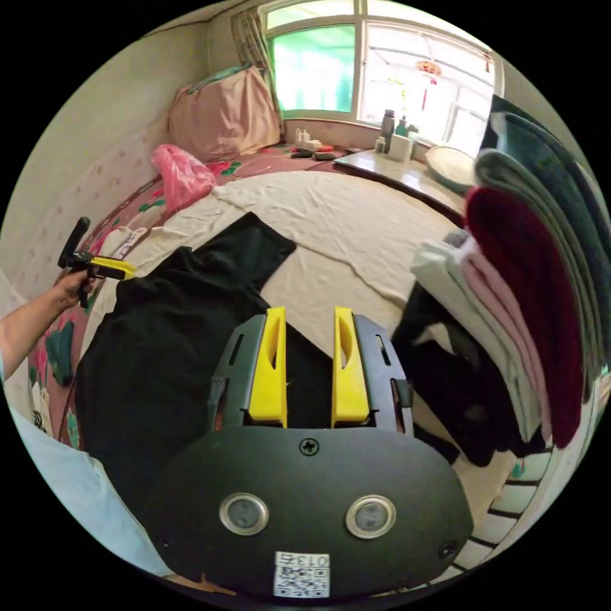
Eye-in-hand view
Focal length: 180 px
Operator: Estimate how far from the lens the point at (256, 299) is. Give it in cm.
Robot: 28.8
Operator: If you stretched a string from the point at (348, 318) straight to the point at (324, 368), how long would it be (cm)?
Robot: 15.3
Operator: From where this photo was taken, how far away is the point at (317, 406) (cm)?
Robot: 21.5
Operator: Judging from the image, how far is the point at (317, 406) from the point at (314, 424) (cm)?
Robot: 2.5
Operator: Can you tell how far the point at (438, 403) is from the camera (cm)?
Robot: 18.8
